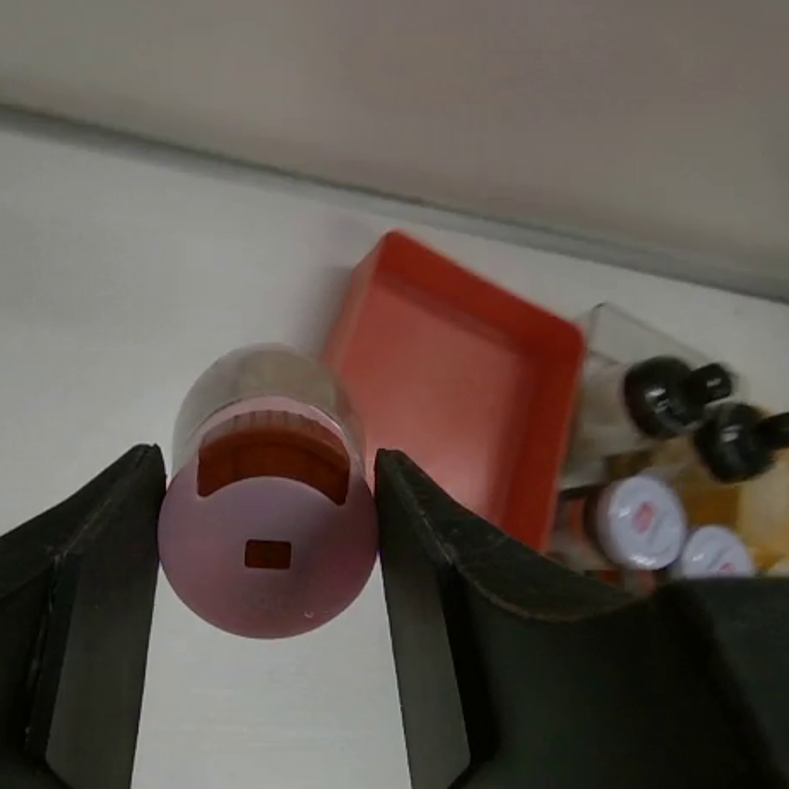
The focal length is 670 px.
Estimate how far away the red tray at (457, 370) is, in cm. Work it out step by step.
True span ~ 18.7 cm
Opposite edges: (335, 327), (565, 437)
Apparent span = sqrt((565 - 335)**2 + (437 - 327)**2) = 255 px
Depth = focal length * true span / apparent span = 670 * 18.7 / 255 = 49.1 cm
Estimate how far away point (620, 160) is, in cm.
52.4
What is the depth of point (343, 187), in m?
0.55
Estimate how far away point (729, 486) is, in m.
0.52
